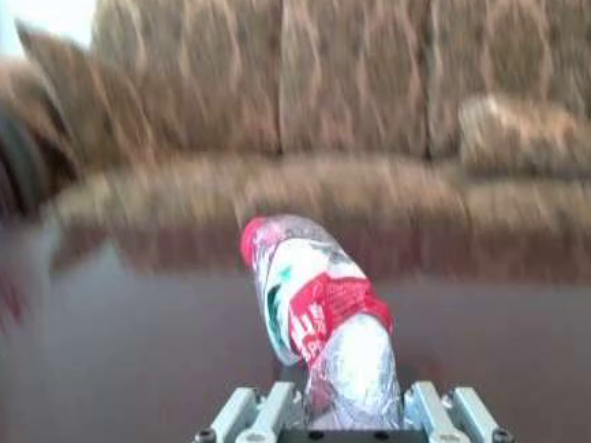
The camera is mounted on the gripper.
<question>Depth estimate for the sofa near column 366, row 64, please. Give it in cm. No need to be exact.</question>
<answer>158 cm</answer>
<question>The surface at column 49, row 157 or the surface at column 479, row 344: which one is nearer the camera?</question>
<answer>The surface at column 479, row 344</answer>
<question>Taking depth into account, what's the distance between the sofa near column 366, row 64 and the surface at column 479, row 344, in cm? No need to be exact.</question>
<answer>130 cm</answer>
